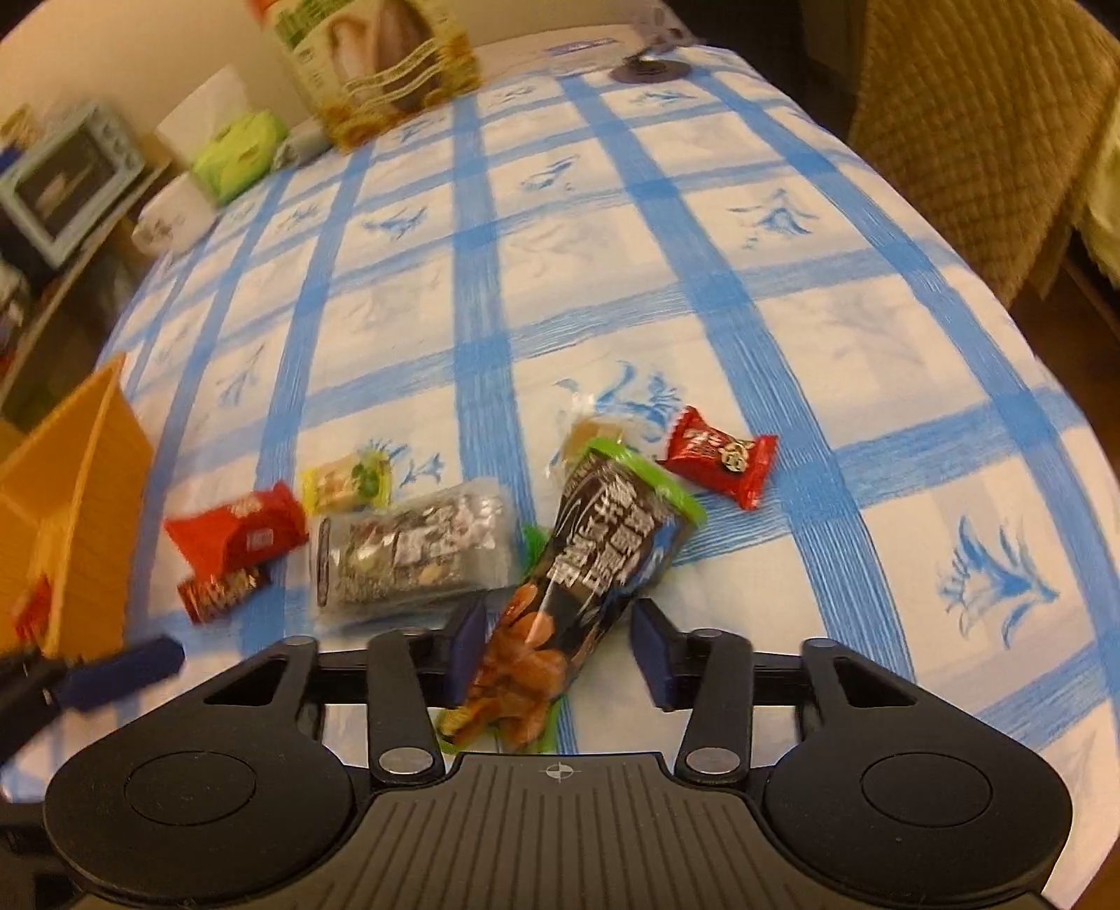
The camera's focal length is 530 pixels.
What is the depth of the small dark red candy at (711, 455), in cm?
18.7
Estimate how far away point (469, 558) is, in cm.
17.4
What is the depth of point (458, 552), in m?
0.175
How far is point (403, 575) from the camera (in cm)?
17.5
